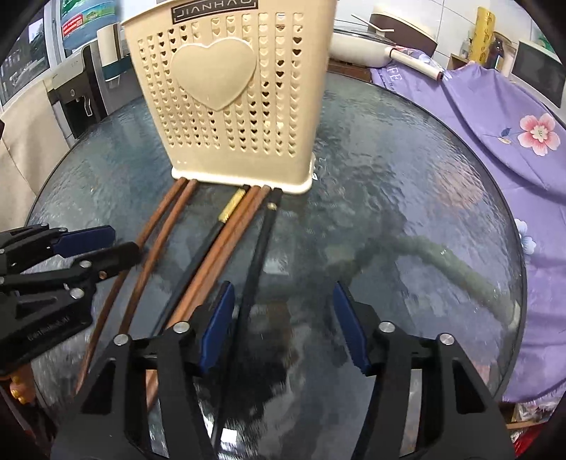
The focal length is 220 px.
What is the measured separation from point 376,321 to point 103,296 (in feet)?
0.588

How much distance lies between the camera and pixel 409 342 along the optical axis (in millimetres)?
63

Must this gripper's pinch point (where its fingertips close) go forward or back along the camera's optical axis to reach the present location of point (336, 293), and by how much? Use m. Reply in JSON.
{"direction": "back", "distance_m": 0.020}

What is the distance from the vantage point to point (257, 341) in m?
0.111

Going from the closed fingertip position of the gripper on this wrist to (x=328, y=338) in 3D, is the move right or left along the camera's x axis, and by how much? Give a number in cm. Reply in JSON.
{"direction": "right", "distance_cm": 2.5}

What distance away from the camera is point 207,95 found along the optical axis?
0.115 m

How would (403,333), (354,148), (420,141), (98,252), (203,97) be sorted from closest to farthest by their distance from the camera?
(403,333)
(98,252)
(203,97)
(354,148)
(420,141)

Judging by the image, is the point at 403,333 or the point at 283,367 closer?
the point at 403,333

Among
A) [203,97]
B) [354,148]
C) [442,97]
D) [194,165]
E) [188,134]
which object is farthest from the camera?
[442,97]

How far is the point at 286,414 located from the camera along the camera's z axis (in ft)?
0.282

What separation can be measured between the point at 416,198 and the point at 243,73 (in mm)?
183

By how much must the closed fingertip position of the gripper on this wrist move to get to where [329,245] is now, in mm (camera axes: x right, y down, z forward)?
(32, -25, 21)

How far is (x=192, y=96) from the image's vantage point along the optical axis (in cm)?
11.6

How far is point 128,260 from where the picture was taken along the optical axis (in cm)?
11.8

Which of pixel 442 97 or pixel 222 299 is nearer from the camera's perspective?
pixel 222 299

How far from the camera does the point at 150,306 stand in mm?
117

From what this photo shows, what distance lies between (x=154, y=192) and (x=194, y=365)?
0.557ft

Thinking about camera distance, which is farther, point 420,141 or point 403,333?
point 420,141

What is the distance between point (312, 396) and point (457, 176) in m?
0.296

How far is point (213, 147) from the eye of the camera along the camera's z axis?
15.4 cm

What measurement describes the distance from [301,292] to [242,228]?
0.059 m

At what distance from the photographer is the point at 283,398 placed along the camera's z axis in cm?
9.2

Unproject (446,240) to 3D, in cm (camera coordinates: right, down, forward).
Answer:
(14.7, 1.0, 15.5)

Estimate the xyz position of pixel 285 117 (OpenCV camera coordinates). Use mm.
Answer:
(2, -69, 124)

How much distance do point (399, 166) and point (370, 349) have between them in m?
0.209

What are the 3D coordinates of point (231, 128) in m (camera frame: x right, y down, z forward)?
(-0.036, -0.070, 0.139)

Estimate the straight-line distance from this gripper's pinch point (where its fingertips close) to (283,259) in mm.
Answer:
21
